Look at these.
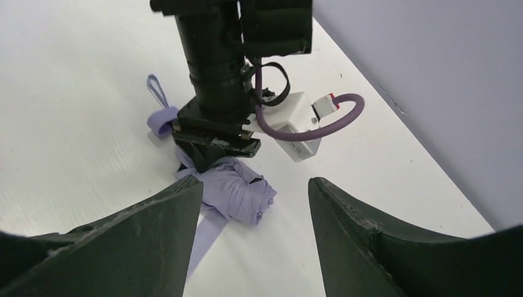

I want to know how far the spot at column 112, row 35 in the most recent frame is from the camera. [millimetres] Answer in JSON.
{"result_mm": 423}

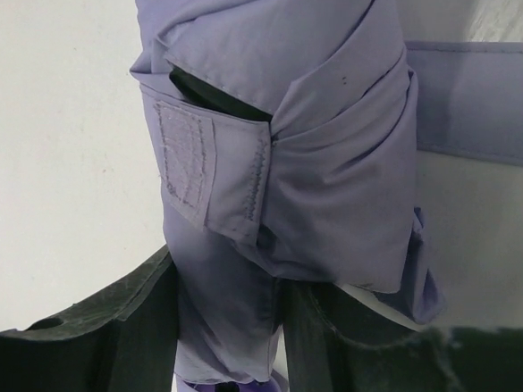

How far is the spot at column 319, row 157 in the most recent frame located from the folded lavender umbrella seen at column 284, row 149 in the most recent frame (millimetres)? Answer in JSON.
{"result_mm": 9}

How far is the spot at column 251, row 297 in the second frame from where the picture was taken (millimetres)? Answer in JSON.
{"result_mm": 119}

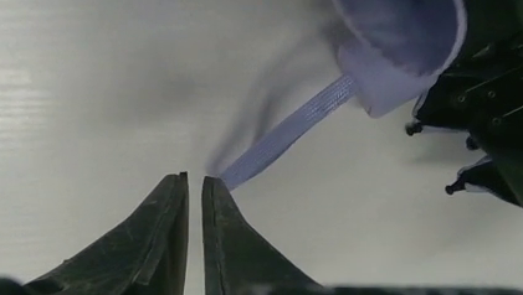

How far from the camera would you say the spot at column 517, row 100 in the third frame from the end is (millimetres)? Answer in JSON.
{"result_mm": 470}

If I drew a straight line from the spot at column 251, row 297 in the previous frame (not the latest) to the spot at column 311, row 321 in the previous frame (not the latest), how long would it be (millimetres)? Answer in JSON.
{"result_mm": 45}

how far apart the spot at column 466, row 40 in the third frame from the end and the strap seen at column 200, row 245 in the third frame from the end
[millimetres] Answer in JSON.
{"result_mm": 583}

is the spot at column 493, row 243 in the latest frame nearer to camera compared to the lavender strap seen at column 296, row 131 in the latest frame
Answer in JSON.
{"result": false}

